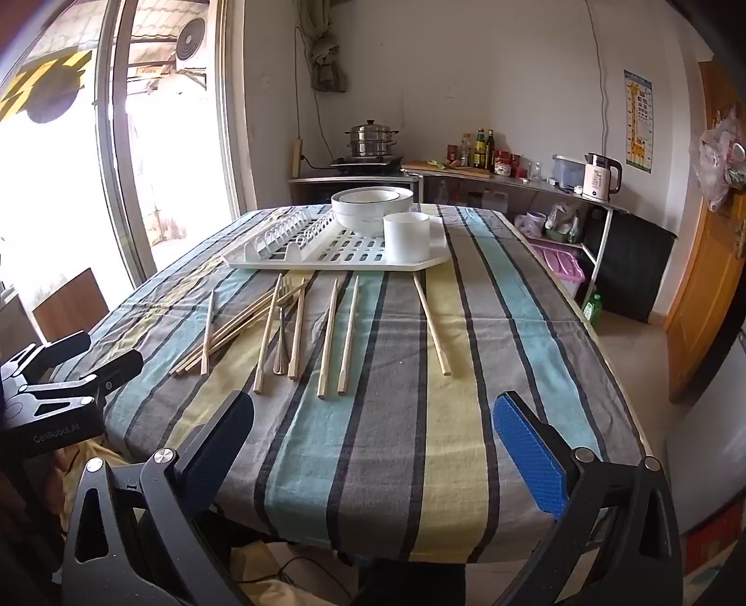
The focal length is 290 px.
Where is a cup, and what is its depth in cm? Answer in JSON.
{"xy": [405, 230], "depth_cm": 38.3}
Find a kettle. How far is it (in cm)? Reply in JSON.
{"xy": [597, 183], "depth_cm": 94.2}
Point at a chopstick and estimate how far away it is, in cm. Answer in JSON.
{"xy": [428, 316], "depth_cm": 31.3}
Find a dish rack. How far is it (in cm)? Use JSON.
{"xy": [314, 244], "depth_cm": 48.0}
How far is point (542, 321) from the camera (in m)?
0.302
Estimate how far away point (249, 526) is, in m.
0.160
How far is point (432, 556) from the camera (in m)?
0.140
